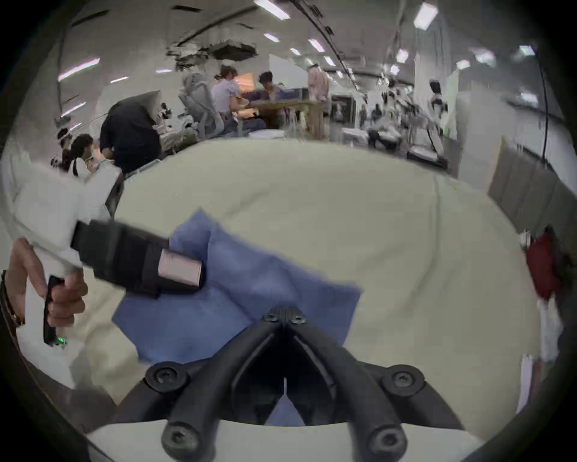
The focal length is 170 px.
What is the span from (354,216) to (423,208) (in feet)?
0.79

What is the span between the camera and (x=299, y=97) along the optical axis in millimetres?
1546

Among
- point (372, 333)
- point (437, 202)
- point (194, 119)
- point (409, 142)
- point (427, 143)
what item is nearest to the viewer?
point (372, 333)

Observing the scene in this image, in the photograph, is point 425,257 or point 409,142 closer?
point 425,257

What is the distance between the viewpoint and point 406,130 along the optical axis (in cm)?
249.1

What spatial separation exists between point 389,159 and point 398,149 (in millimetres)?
2918

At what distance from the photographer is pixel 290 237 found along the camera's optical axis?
29.0cm

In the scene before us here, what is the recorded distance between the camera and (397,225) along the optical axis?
0.32 m

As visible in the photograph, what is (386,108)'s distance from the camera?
2340 mm

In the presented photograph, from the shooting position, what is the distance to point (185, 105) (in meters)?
1.19

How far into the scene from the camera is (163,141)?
1414mm

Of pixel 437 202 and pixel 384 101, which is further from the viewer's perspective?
pixel 384 101

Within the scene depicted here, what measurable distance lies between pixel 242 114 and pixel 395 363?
201.6 centimetres

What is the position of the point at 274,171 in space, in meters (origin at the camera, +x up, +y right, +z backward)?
(0.190, -0.044, -0.521)

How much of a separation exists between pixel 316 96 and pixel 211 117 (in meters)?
1.06

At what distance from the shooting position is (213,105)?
47.22 inches

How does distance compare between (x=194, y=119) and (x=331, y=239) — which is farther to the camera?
(x=194, y=119)

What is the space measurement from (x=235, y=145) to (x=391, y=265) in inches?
37.96

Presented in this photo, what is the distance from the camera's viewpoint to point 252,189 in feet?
1.39

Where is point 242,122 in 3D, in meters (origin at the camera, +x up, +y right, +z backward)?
(1.130, -0.480, -1.505)

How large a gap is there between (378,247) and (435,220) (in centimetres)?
24.1

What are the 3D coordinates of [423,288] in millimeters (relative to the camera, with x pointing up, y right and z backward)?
(-89, 211, -203)

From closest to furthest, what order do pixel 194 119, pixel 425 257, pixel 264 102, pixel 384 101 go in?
pixel 425 257
pixel 194 119
pixel 264 102
pixel 384 101
